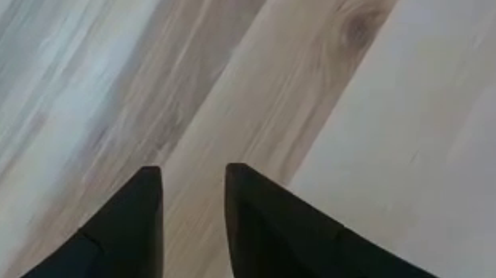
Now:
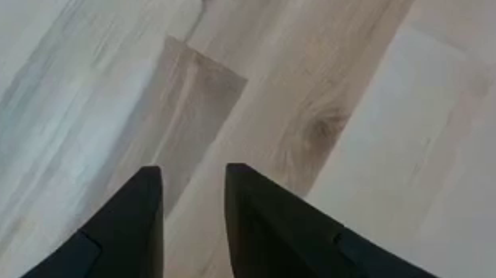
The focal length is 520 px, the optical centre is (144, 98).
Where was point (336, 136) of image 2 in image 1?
[374, 34]
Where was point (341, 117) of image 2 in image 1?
[381, 11]
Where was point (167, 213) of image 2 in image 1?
[194, 110]
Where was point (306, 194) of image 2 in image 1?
[340, 91]
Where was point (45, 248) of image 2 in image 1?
[68, 145]
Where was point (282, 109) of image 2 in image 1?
[318, 2]
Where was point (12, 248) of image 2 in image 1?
[34, 145]
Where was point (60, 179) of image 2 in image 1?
[82, 75]
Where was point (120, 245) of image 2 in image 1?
on the gripper
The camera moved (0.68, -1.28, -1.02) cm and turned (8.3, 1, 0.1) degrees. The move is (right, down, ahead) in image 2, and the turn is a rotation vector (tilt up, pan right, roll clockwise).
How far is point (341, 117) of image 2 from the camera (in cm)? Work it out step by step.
In image 1: (381, 11)
Lens distortion: small
With the camera's turn undone = (381, 11) rotated by (-8.3, -1, -0.1) degrees = (367, 87)
Shift in y = 87 - 117 = -30 px
Pixels from centre = 87 - 98 = -11 px
Depth = (focal length * move down - pixels from centre * move ahead) / shift = (520 * (-1.28) - (-11) * (-1.02)) / (-30) = (-665.6 - 11.22) / (-30) = -676.82 / (-30) = 22.6 cm
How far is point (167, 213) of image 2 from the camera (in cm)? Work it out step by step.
In image 1: (194, 110)
Lens distortion: small
With the camera's turn undone = (194, 110) rotated by (-8.3, -1, -0.1) degrees = (186, 186)
Shift in y = 186 - 213 = -27 px
Pixels from centre = 186 - 98 = 88 px
Depth = (focal length * move down - pixels from centre * move ahead) / shift = (520 * (-1.28) - 88 * (-1.02)) / (-27) = (-665.6 - (-89.76)) / (-27) = -575.84 / (-27) = 21.3 cm
